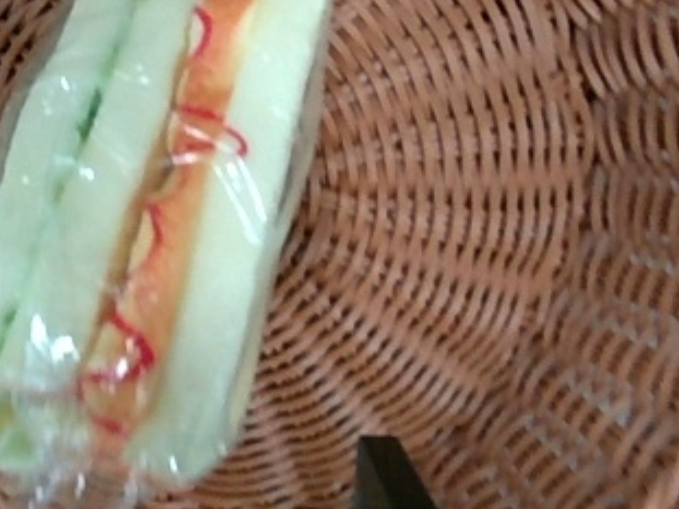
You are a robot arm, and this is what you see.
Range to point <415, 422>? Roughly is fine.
26 cm
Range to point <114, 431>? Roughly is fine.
13 cm
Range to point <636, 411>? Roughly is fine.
22 cm
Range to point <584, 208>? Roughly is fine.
24 cm
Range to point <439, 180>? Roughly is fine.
23 cm
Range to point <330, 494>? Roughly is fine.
26 cm
